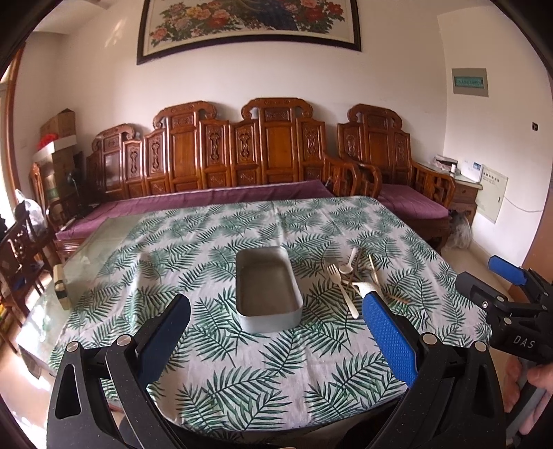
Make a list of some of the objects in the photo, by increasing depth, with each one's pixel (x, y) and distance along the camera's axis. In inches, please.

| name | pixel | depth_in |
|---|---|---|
| green leaf-patterned tablecloth | [219, 379] | 11.1 |
| gray metal tray | [269, 298] | 17.5 |
| silver fork | [335, 276] | 19.4 |
| white spoon | [346, 269] | 20.0 |
| purple seat cushion | [406, 203] | 45.0 |
| purple seat cushion | [184, 202] | 49.2 |
| carved wooden sofa | [191, 156] | 55.4 |
| carved wooden sofa | [373, 138] | 57.1 |

